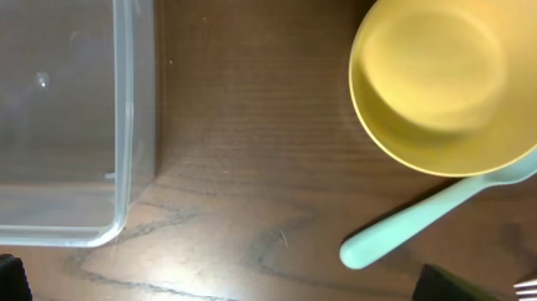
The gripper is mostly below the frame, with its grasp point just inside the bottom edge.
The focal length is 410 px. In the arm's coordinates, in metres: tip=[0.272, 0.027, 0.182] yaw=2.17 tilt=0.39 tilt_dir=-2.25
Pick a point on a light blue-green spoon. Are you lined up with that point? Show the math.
Light blue-green spoon: pixel (383, 238)
Spot straight below the gripper: (247, 180)
Gap right in the image ≈ 0.093 m
Gap up in the image ≈ -0.037 m
Image right, in the arm's axes = (cos(yaw), sin(yaw)) = (cos(2.17), sin(2.17)) = (-0.564, 0.826)
Image up, in the arm's axes = (-sin(yaw), cos(yaw)) = (-0.826, -0.564)
Move = gap right × image right + gap up × image up = 0.093 × (-0.564, 0.826) + (-0.037) × (-0.826, -0.564) = (-0.022, 0.098) m
Target = tip + move = (0.272, 0.027) + (-0.022, 0.098) = (0.250, 0.125) m
Distance to move = √((-0.022)² + 0.098²) = 0.100 m
Lined up (within 0.02 m)? 0.100 ≥ 0.02, so no
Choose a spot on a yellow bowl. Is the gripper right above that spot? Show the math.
Yellow bowl: pixel (462, 70)
Spot straight below the gripper: (247, 180)
Gap right in the image ≈ 0.140 m
Gap up in the image ≈ 0.076 m
Image right, in the arm's axes = (cos(yaw), sin(yaw)) = (cos(2.17), sin(2.17)) = (-0.564, 0.826)
Image up, in the arm's axes = (-sin(yaw), cos(yaw)) = (-0.826, -0.564)
Move = gap right × image right + gap up × image up = 0.140 × (-0.564, 0.826) + 0.076 × (-0.826, -0.564) = (-0.142, 0.073) m
Target = tip + move = (0.272, 0.027) + (-0.142, 0.073) = (0.130, 0.100) m
Distance to move = √((-0.142)² + 0.073²) = 0.160 m
Lined up (within 0.02 m)? 0.160 ≥ 0.02, so no
